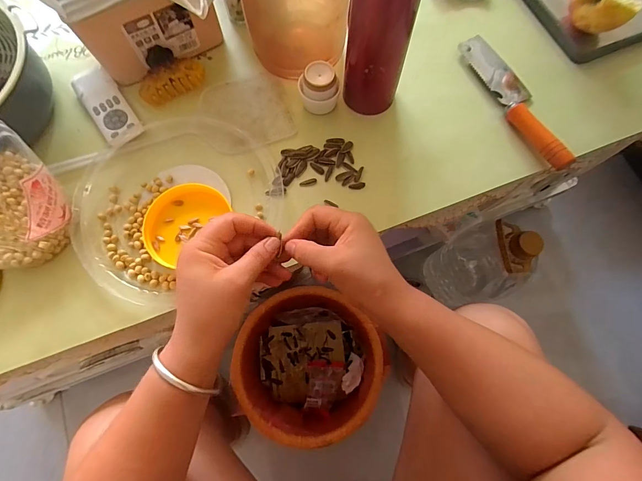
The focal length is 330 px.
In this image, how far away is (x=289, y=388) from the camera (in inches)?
23.78

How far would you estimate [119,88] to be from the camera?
440 millimetres

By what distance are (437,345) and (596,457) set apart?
5.11 inches

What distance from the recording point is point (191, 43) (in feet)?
1.430

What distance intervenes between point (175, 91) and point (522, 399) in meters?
0.508

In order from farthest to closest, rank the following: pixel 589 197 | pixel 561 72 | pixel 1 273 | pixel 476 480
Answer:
pixel 589 197, pixel 561 72, pixel 1 273, pixel 476 480

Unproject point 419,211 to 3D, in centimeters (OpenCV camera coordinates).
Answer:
(11.6, -3.4, 38.3)

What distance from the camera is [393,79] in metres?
0.384

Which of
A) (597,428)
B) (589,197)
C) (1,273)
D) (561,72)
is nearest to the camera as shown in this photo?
(597,428)

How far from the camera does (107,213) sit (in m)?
0.388

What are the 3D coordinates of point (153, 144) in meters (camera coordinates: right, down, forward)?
(-0.209, -0.120, 0.407)

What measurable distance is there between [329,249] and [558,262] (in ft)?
4.652

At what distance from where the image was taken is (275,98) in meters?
0.436

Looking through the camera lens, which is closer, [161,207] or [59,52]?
[161,207]

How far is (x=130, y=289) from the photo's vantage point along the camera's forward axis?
1.162 ft

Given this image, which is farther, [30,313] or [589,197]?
[589,197]

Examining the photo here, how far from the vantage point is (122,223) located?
38.5cm

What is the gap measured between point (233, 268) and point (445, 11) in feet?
1.609

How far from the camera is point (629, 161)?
39.25 inches

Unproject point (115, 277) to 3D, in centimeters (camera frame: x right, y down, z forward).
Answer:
(-22.5, 4.1, 35.6)

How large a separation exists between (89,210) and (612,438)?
54.4cm

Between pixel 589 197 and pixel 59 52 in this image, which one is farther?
pixel 589 197

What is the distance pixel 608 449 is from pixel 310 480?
3.025 feet
